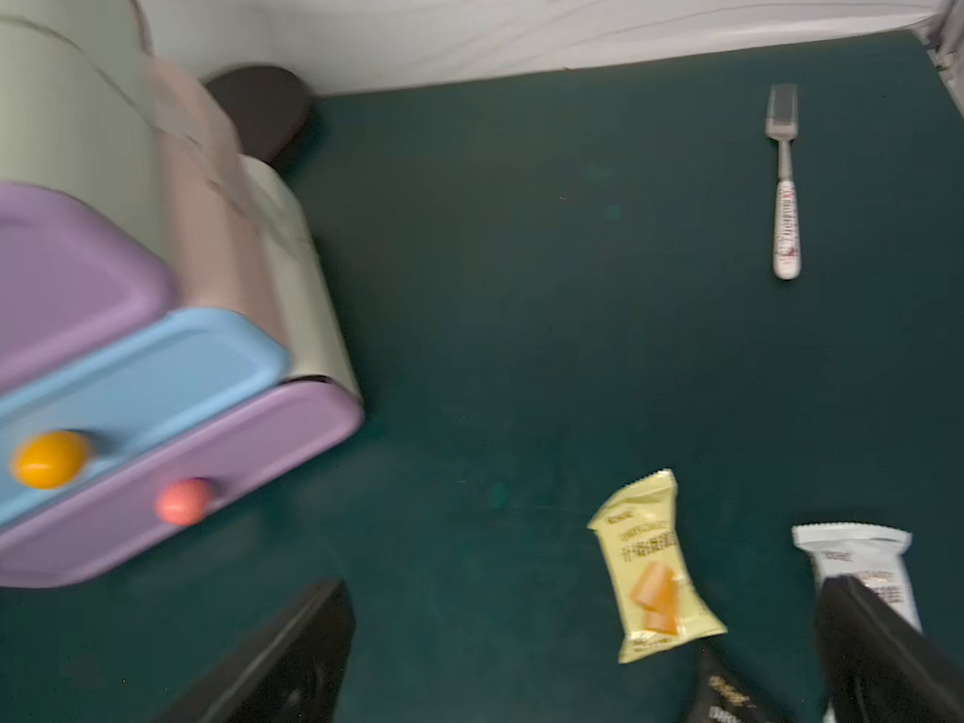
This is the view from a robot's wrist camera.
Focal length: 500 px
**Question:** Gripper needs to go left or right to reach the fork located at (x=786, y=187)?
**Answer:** Looks like right.

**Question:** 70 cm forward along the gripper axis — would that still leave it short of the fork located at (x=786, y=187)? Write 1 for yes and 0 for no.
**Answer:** 0

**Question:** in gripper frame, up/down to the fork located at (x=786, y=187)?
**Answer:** Moving 0.8 cm up aligns it.

